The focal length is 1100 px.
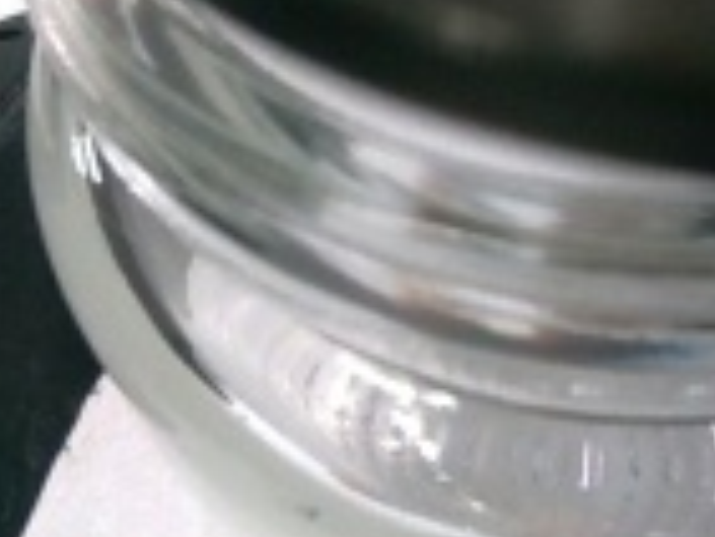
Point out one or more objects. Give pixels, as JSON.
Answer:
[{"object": "clear glass", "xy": [590, 397]}]

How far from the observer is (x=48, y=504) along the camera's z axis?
18.5 centimetres

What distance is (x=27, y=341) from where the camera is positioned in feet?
0.29

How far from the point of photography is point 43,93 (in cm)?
8.8

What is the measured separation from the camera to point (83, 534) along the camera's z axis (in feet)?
0.60
